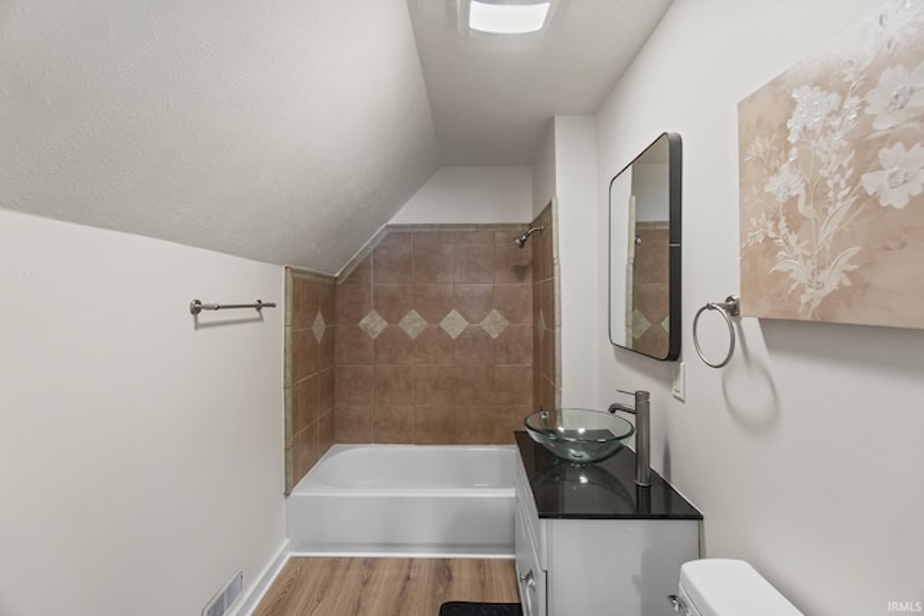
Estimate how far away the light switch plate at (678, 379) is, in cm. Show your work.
Edge pixels: (680, 361), (680, 401)
True size ≈ 14.0 cm
Apparent size = 401 - 361 = 40 px
Focal length ≈ 430 px
Distance from the camera = focal length · true size / apparent size = 430 · 14.0 / 40 = 150.5 cm
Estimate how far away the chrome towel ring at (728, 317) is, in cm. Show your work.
Edge pixels: (728, 296), (720, 369)
True size ≈ 19.6 cm
Apparent size = √((728 - 720)² + (369 - 296)²) = 73 px
Distance from the camera = focal length · true size / apparent size = 430 · 19.6 / 73 = 115.5 cm
